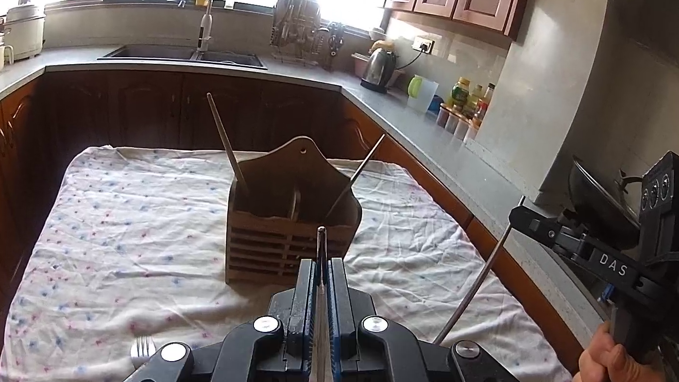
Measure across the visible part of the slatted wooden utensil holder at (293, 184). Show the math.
Physical size ≈ 14.7 cm
Opposite edges: (228, 207), (361, 213)
Size in pixels = √((361 − 228)² + (213 − 207)²) = 133 px
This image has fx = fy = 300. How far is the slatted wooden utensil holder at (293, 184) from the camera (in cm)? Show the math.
Distance from the camera = focal length × physical size / size in pixels = 300 × 14.7 / 133 = 33.2 cm
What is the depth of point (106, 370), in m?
0.208
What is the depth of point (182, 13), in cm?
137.8
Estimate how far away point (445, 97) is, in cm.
141.8
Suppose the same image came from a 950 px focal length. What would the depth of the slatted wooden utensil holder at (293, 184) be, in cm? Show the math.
Distance from the camera = focal length × physical size / size in pixels = 950 × 14.7 / 133 = 105.0 cm
